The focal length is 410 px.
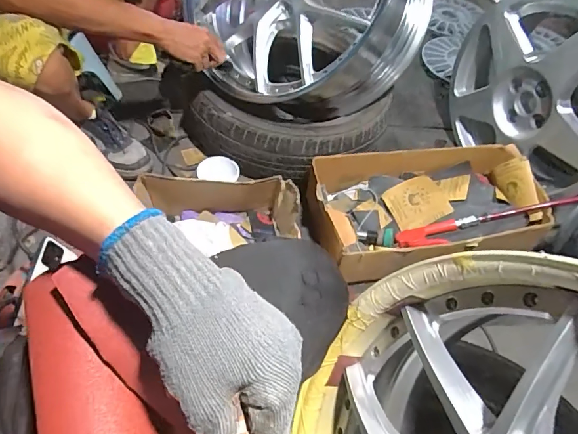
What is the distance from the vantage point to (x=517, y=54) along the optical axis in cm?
89.2

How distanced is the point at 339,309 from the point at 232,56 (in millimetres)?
747

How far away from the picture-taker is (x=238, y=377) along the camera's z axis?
0.766 feet

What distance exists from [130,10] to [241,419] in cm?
71.2

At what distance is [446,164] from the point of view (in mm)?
967

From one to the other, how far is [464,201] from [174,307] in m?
0.845

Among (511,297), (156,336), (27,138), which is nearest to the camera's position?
(156,336)

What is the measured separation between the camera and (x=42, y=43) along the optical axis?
23.59 inches

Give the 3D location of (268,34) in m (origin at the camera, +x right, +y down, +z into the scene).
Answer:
(-0.044, -0.385, 0.868)

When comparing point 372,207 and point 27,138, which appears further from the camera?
point 372,207

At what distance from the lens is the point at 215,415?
236 mm

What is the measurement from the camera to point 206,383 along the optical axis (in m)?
0.231

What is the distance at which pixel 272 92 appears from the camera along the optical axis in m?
0.882

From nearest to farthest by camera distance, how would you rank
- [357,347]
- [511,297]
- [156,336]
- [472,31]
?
[156,336] < [511,297] < [357,347] < [472,31]

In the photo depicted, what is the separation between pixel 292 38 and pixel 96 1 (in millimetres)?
568

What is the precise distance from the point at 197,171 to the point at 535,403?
0.777 meters

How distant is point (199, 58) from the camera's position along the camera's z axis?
2.594 feet

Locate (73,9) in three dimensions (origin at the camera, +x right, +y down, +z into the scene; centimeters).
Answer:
(-34.9, -33.6, 66.2)

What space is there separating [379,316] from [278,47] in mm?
914

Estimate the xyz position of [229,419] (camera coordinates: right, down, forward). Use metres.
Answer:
(-0.035, 0.117, 0.240)

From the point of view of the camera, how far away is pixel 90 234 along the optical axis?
0.852ft

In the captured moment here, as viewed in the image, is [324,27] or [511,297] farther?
[324,27]

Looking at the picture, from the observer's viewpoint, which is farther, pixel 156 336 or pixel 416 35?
pixel 416 35
